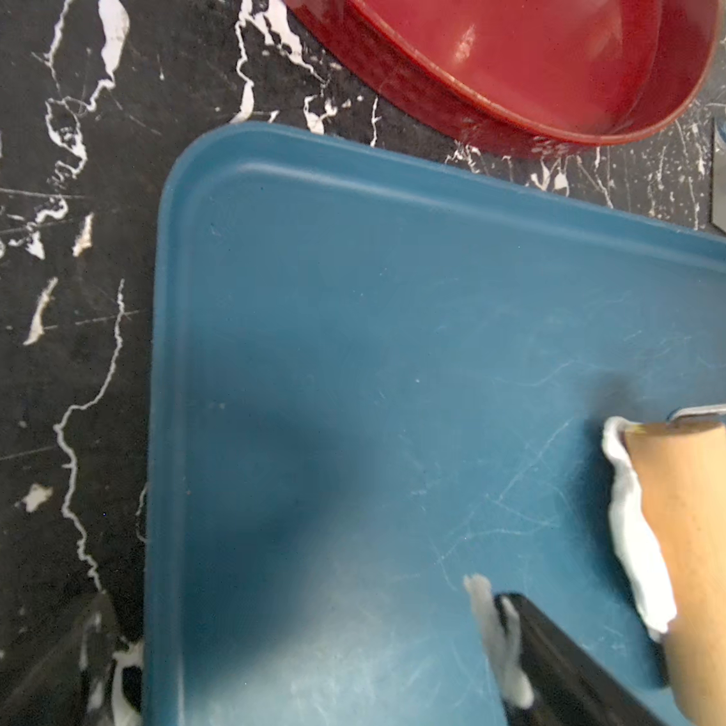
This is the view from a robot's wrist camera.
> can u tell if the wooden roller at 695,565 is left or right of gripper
Right, judging by the image.
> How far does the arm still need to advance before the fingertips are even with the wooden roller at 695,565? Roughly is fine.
5 centimetres along the approach axis.
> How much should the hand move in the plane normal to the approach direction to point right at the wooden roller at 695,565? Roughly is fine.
It's 15 centimetres right and 4 centimetres down in the gripper's frame.
